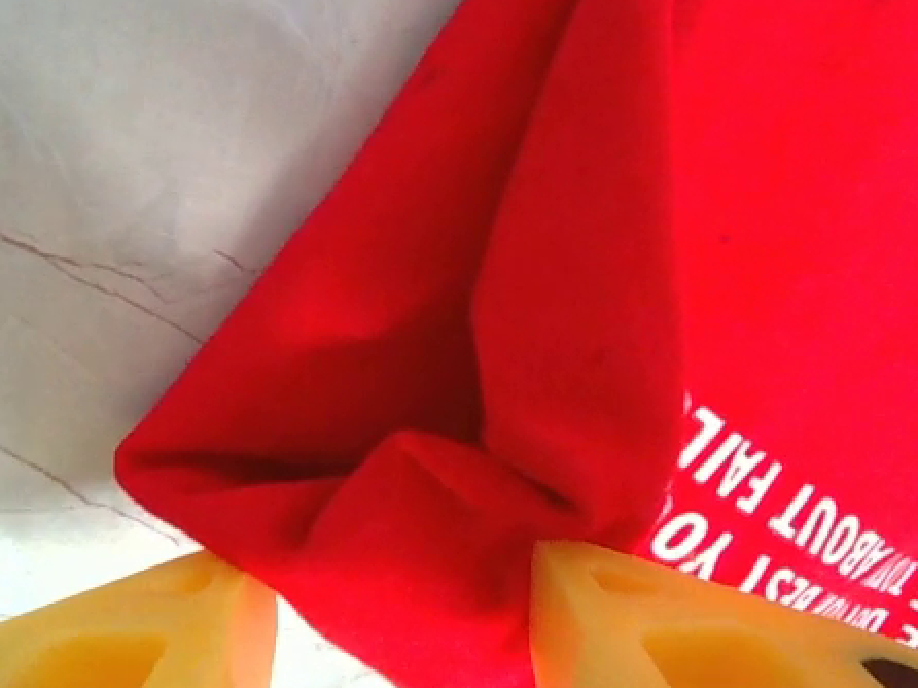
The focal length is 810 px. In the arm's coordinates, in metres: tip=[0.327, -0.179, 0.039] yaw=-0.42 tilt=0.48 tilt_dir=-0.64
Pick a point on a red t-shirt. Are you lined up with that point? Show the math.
Red t-shirt: pixel (737, 151)
Going straight down, the gripper lands at: (402, 582)
Gap right in the picture: about 0.049 m
Gap up in the picture: about 0.039 m
Picture right, in the arm's axes = (cos(yaw), sin(yaw)) = (cos(-0.42), sin(-0.42)) = (0.913, -0.408)
Picture up, in the arm's axes = (-sin(yaw), cos(yaw)) = (0.408, 0.913)
Move = gap right * picture right + gap up * picture up = 0.049 * (0.913, -0.408) + 0.039 * (0.408, 0.913) = (0.061, 0.016) m
Goal = tip + move = (0.327, -0.179) + (0.061, 0.016) = (0.388, -0.163) m
Length of the move = sqrt(0.061^2 + 0.016^2) = 0.063 m
Lined up (within 0.02 m)? 0.063 >= 0.02, so no
